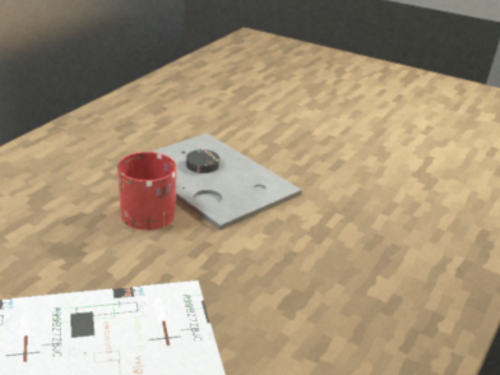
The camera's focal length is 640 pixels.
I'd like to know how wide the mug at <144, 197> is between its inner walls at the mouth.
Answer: 74 mm.
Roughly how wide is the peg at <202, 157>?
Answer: 51 mm.
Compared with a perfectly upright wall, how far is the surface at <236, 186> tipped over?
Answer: 90 deg.
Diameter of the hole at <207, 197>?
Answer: 41 mm.
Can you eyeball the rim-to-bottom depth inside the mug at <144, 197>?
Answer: 71 mm.
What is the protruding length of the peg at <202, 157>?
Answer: 13 mm.
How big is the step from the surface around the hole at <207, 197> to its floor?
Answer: 7 mm.
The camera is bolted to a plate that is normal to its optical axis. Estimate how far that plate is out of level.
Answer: 59 deg.
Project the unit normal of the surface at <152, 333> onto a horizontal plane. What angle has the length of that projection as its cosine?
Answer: 90 deg.
